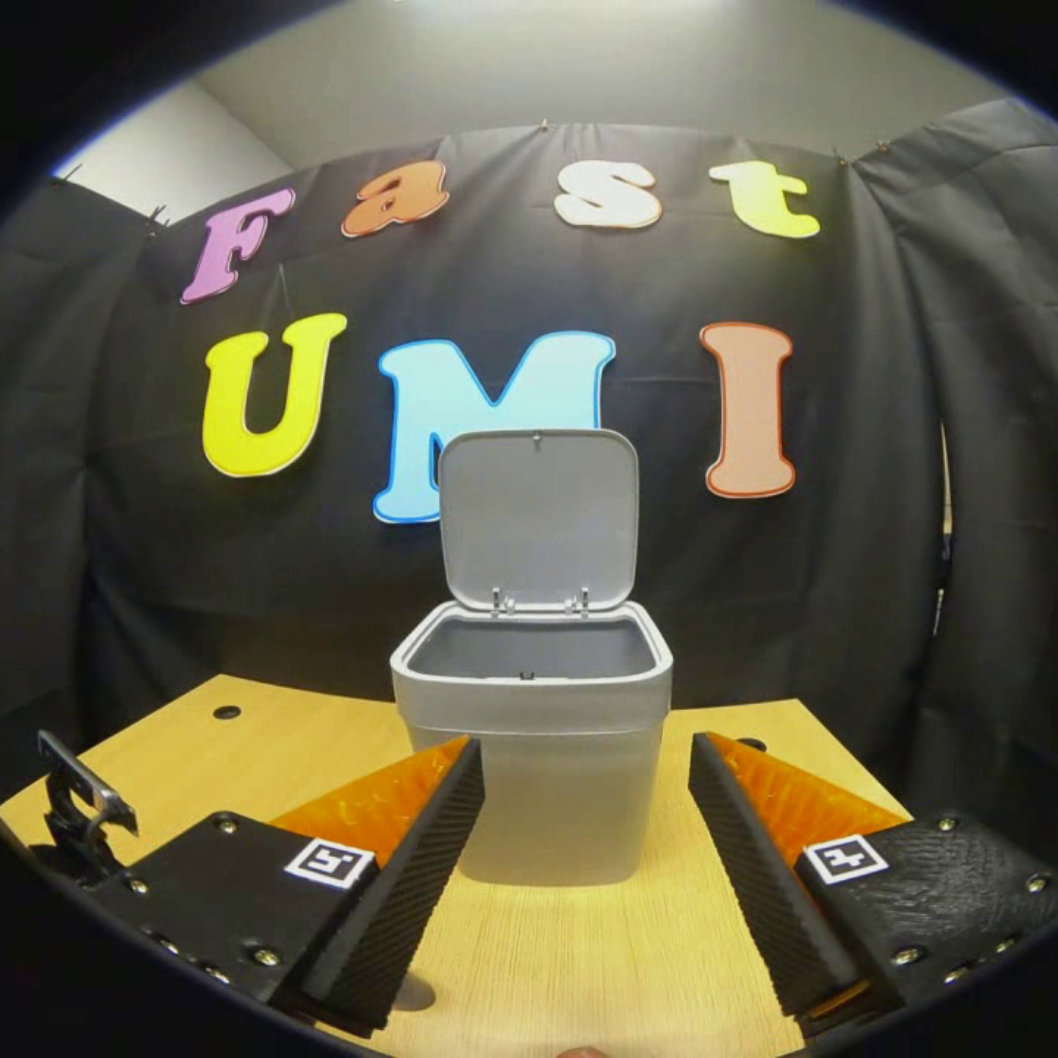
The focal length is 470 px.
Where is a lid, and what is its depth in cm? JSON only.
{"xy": [538, 487], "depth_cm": 42.8}
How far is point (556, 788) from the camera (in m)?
0.270
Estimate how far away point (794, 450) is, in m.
0.657
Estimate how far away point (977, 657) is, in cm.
51.9
